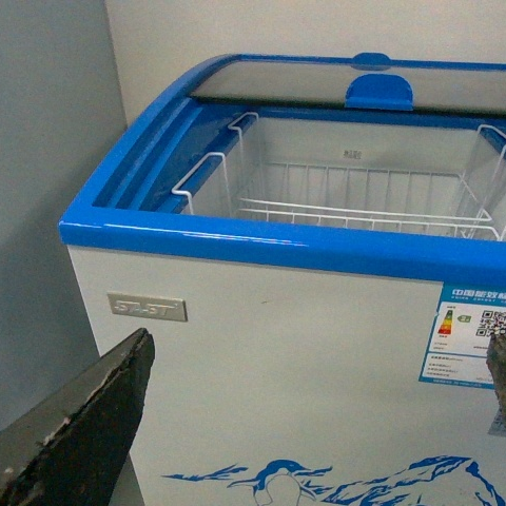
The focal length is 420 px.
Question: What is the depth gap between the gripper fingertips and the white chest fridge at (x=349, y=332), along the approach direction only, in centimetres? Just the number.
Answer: 19.4

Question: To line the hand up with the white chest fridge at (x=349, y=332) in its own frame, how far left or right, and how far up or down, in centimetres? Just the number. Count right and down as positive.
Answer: (4.7, 15.7)

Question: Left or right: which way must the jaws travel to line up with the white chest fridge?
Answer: right

